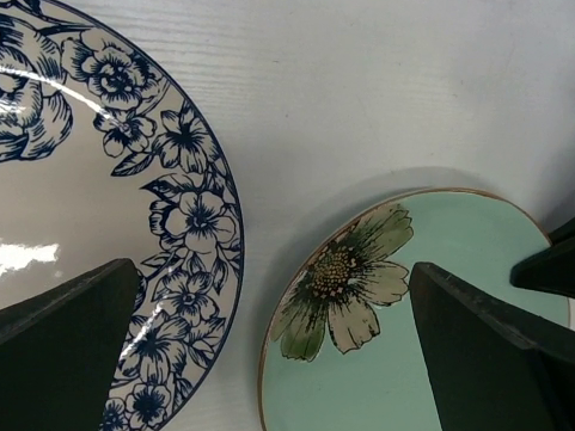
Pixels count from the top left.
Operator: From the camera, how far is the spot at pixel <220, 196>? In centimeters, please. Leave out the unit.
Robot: 21.0
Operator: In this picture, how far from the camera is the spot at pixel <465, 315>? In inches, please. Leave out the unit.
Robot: 4.3
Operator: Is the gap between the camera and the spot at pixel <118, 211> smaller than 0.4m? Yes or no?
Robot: yes
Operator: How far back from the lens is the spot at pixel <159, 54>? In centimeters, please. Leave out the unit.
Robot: 20.8
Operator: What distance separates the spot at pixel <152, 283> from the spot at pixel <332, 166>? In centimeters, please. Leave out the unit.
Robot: 10.7
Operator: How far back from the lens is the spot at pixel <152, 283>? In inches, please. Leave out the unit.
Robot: 8.7
